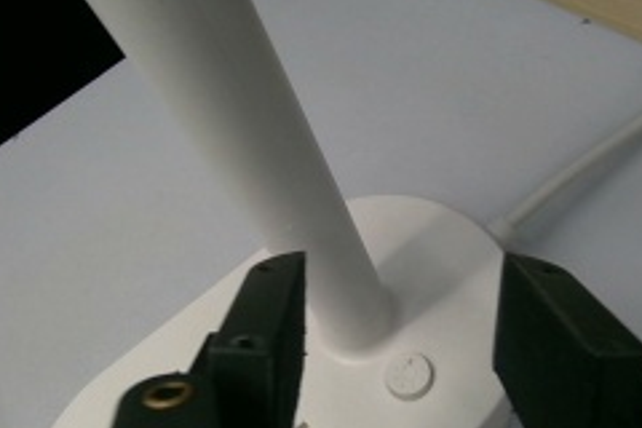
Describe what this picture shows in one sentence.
Two dark gripper fingers are on either side of the base of a white stand with a thick slanted post, a small button and a cord, resting on a pale surface.
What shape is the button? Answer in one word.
Round
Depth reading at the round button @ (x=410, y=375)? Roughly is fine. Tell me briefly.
The round button @ (x=410, y=375) sits about 0.17 m away.
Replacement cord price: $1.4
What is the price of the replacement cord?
The replacement cord costs $1.4.
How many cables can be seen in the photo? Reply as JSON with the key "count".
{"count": 1}
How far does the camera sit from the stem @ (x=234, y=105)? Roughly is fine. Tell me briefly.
Maybe 0.10 m.
